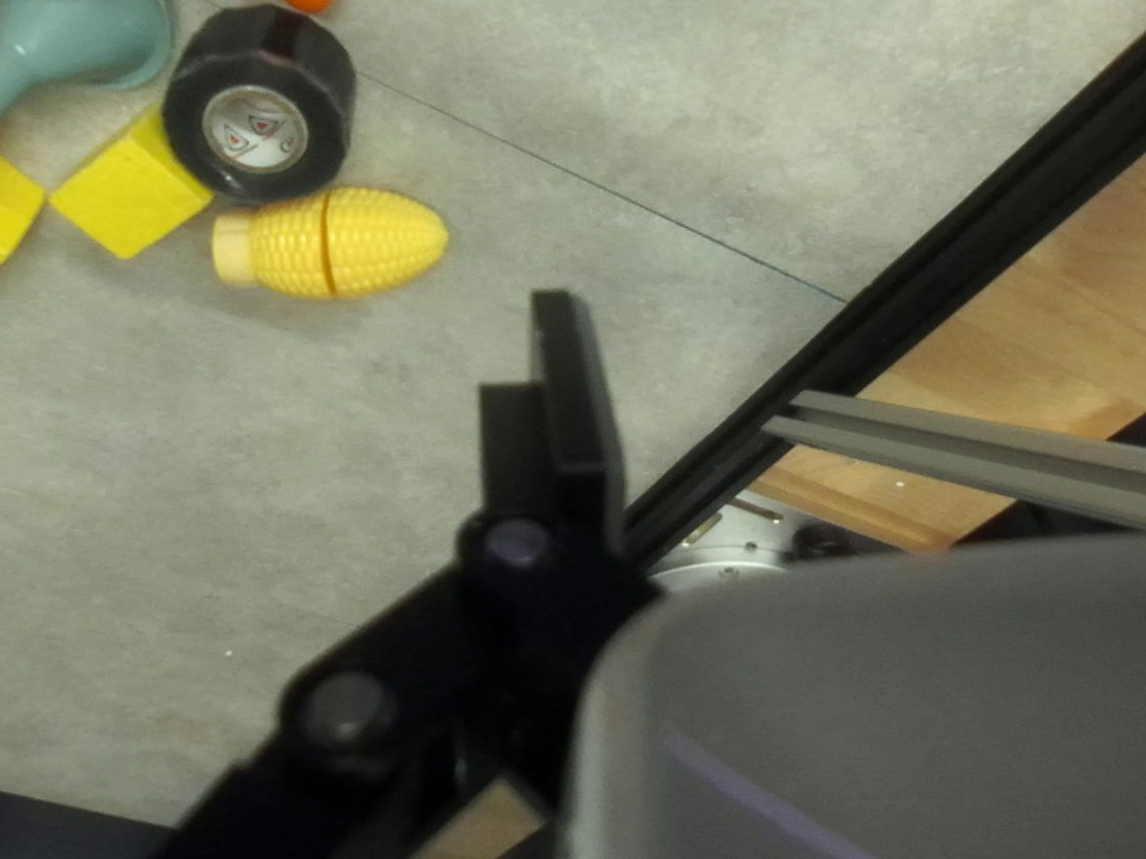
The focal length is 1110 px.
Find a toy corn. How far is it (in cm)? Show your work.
Position in the image: (334, 241)
Opposite edges: (211, 246), (448, 239)
Size in the image = √((448 - 211)² + (246 - 239)²) = 237 px
True size ≈ 7.9 cm
Depth = focal length × true size / size in the image = 1110 × 7.9 / 237 = 37.0 cm
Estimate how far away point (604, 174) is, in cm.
37.9
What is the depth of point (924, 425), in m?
0.365
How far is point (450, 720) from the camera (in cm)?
9.7
